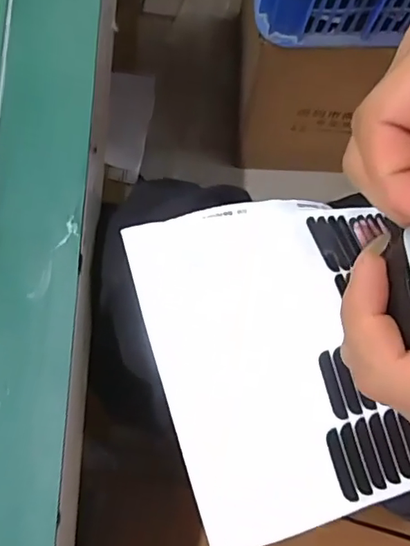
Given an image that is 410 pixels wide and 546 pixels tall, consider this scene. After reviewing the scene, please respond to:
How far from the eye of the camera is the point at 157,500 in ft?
1.97

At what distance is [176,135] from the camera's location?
1170 millimetres

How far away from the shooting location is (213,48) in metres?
1.14

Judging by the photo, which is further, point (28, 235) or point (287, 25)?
point (287, 25)

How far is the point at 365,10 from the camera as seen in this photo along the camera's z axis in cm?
61.2

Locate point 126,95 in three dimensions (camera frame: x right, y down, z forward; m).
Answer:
(-0.149, -0.335, 0.964)

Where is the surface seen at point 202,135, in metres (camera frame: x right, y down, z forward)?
(-0.010, -0.316, 1.182)

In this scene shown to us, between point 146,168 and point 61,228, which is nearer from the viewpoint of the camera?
point 61,228

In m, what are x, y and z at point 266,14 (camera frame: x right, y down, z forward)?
(0.075, -0.322, 0.646)

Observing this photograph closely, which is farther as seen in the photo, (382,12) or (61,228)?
(382,12)

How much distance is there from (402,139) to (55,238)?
175mm

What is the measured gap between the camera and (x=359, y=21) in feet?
2.08

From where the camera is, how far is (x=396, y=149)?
0.518 feet

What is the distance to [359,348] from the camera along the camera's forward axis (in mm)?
164

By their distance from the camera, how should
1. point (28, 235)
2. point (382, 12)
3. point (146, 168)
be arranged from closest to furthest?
point (28, 235), point (382, 12), point (146, 168)

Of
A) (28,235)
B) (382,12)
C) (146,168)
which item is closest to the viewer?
(28,235)

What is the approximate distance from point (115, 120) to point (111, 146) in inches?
2.08

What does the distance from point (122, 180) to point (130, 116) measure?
0.13m

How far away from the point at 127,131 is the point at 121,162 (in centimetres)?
6.1

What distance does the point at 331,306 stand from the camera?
30.1 cm

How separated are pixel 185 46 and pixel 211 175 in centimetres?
31.0

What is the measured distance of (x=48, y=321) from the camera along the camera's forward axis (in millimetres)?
262

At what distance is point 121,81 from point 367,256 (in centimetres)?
89.4
